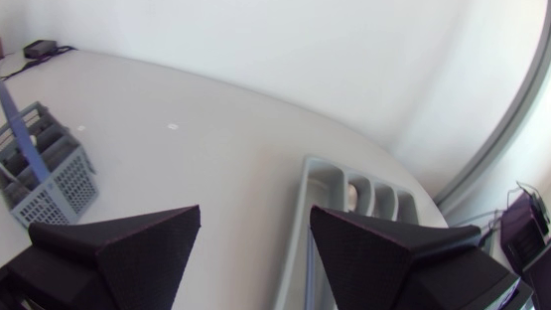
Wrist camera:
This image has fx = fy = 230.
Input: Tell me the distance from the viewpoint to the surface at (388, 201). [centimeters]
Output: 43.6 cm.
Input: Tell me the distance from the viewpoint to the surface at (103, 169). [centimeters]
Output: 33.3 cm.
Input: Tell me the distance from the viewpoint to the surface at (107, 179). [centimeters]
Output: 32.3 cm.
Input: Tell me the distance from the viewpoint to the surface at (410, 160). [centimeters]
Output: 75.2 cm.
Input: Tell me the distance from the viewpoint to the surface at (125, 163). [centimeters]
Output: 36.1 cm.
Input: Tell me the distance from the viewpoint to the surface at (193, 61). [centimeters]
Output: 64.9 cm.
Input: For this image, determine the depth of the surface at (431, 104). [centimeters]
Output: 59.8 cm.
